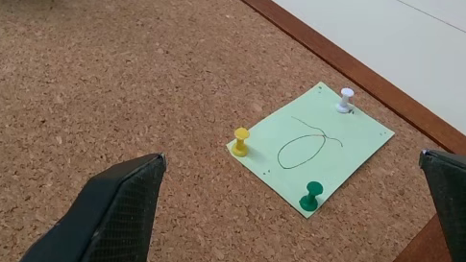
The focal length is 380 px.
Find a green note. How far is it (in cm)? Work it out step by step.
Location: (310, 148)
Opposite edges: (278, 110), (346, 178)
Size in the image = sqrt((346 - 278)^2 + (178 - 110)^2) = 96 px
Real size ≈ 4.9 cm
Depth = focal length * real size / size in the image = 380 * 4.9 / 96 = 19.4 cm
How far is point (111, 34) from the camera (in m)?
0.216
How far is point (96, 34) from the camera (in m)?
0.214
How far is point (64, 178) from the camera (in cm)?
15.0
